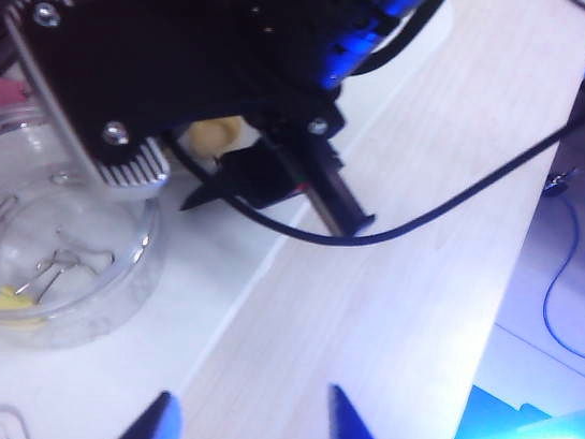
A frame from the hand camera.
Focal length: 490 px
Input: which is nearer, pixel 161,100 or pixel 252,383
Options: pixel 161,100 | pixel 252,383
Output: pixel 161,100
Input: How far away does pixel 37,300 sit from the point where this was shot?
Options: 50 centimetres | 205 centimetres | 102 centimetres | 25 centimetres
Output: 25 centimetres
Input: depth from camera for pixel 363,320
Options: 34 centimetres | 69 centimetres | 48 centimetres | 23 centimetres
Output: 34 centimetres
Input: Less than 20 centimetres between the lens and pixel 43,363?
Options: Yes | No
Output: No
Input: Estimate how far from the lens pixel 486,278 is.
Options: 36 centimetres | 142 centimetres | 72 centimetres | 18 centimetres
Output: 36 centimetres
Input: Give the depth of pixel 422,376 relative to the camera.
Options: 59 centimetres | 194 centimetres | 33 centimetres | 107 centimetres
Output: 33 centimetres
